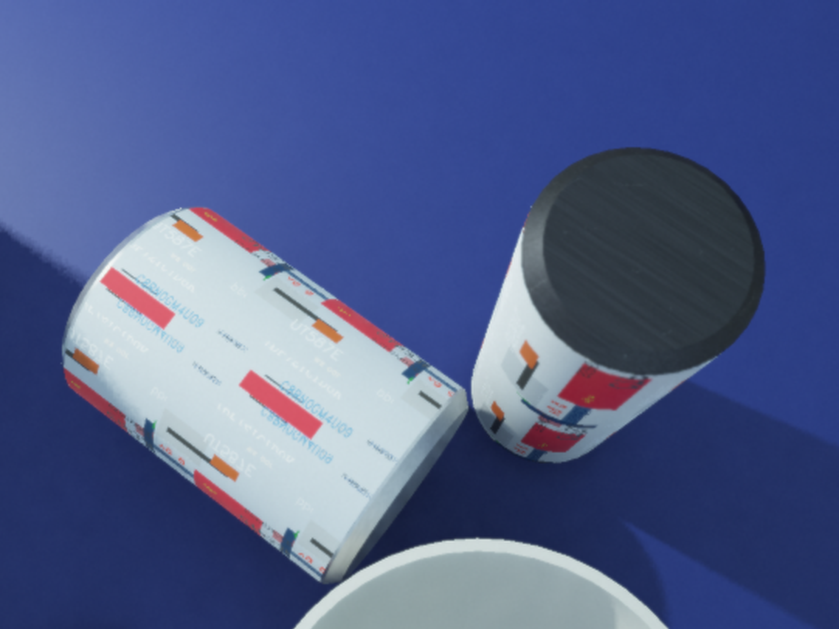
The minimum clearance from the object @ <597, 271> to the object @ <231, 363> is 6 mm.
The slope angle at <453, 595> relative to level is 56 degrees.
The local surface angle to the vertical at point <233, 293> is 68 degrees.
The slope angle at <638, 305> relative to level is 0 degrees.
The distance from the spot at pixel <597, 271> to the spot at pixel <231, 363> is 107 mm.
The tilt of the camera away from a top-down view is 18 degrees.
